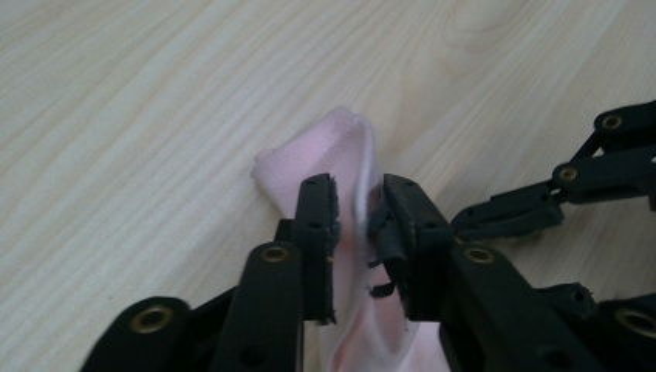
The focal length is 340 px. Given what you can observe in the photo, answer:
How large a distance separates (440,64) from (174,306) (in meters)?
0.18

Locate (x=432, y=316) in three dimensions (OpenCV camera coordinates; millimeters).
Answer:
(25, 31, 80)

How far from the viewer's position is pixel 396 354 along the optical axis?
0.11m

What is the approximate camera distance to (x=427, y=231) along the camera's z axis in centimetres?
7.7

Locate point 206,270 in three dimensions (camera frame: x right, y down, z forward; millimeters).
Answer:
(-51, 36, 142)

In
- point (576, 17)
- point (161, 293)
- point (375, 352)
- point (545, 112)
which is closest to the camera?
point (375, 352)

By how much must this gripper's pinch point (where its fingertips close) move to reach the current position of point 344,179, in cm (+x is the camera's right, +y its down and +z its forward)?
(-0.4, -0.9, 1.2)

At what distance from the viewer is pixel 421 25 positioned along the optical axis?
0.19 metres

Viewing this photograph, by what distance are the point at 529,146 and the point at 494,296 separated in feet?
0.48

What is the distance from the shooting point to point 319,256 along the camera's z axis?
0.08 m

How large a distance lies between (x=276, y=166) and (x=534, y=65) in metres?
0.16

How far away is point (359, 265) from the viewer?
103mm

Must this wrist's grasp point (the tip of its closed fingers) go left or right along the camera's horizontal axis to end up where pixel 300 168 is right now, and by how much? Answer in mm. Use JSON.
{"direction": "left", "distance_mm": 21}

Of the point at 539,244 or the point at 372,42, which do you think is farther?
the point at 372,42

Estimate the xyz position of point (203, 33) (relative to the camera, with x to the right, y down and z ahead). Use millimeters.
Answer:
(-65, -80, 175)

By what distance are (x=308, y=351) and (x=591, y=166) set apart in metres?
0.13

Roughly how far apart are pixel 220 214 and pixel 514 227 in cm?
12.6

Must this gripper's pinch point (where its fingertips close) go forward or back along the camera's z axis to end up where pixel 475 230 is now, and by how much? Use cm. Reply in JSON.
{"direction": "forward", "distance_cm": 2.8}

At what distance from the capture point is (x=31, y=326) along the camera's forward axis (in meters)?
0.13

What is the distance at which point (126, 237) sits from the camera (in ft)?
0.47

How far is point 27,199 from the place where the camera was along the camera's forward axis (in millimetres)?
141

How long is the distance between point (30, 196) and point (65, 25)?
88 millimetres

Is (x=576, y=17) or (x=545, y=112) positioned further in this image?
(x=576, y=17)

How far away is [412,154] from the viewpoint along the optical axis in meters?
0.17

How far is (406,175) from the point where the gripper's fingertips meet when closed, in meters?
0.06

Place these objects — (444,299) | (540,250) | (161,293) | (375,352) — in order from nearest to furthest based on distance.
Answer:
(444,299) → (375,352) → (161,293) → (540,250)

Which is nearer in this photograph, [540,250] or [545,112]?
[540,250]
